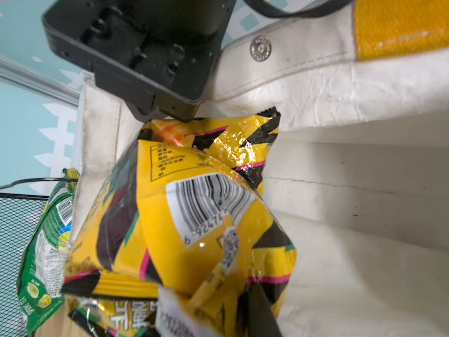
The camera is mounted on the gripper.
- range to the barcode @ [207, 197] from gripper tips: 4.5 centimeters.
